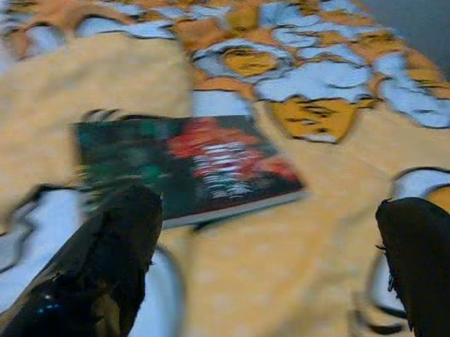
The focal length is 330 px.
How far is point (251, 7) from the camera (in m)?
0.767
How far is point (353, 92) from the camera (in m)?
0.511
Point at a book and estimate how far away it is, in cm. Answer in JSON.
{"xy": [213, 166], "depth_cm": 32.2}
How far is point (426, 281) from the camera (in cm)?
7.7
